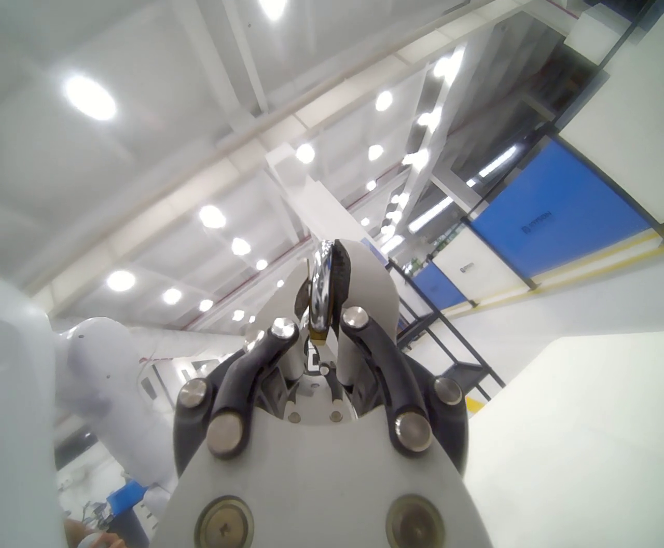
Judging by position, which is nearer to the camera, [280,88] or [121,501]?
[121,501]

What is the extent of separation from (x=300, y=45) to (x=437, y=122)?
2443mm

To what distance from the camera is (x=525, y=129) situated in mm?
4694

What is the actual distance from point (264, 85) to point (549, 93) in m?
4.800

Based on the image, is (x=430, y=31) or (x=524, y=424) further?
(x=430, y=31)

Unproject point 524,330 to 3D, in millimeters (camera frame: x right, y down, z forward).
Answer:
(1696, 626, 2150)

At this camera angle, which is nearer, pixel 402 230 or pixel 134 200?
pixel 134 200

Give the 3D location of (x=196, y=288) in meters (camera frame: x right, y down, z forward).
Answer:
(-2.372, 0.506, 4.304)

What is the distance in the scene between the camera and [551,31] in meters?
3.759

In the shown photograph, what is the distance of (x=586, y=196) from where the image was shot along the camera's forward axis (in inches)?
69.99

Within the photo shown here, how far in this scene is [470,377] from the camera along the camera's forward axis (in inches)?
45.87

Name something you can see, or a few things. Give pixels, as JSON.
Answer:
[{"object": "lock", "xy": [320, 291]}]

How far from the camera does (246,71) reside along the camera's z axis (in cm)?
246.7

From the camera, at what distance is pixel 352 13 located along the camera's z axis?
258.6cm

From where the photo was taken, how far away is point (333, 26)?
259.1 cm

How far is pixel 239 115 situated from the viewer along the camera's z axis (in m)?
2.754

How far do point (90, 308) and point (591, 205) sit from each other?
5.577 metres

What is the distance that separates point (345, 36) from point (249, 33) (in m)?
1.126
